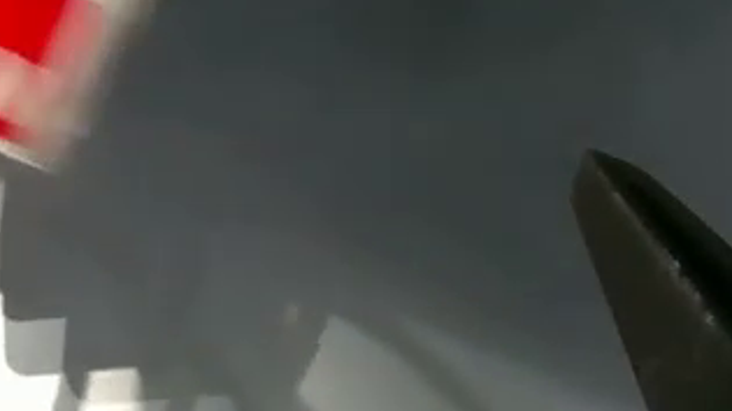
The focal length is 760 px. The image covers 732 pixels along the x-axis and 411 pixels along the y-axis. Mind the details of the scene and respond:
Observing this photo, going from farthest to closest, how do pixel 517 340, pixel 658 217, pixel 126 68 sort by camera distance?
1. pixel 517 340
2. pixel 126 68
3. pixel 658 217

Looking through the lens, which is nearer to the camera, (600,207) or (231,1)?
(600,207)

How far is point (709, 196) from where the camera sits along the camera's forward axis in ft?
0.67

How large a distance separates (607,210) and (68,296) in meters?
0.10

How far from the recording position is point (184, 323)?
0.519ft

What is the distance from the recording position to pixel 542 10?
0.605 ft

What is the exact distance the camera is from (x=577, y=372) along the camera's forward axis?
0.20 m

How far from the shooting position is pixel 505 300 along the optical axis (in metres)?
0.19

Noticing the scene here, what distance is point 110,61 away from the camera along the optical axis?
0.487 feet

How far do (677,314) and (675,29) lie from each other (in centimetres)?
11.4

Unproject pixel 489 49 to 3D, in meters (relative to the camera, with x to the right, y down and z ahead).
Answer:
(0.027, -0.035, 0.180)

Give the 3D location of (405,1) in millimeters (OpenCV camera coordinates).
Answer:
(8, -45, 172)

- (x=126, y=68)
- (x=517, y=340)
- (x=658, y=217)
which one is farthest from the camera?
(x=517, y=340)

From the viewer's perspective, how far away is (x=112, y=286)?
0.15 meters

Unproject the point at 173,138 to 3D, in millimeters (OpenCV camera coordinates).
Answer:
(-40, -14, 155)

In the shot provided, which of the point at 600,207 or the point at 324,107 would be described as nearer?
the point at 600,207

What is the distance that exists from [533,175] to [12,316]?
4.73 inches

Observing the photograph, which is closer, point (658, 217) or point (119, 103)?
point (658, 217)

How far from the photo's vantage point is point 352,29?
6.60 inches

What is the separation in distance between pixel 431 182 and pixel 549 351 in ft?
0.17

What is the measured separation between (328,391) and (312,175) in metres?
0.05

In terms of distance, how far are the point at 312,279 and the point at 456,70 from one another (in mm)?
57

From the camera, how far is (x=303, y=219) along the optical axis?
6.56 inches
